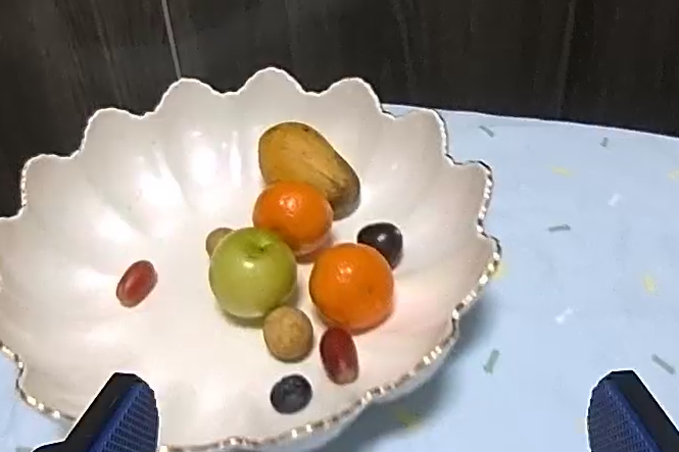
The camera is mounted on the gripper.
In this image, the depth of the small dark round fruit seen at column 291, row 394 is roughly twenty-nine centimetres.
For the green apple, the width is five centimetres.
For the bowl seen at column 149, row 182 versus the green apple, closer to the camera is the green apple.
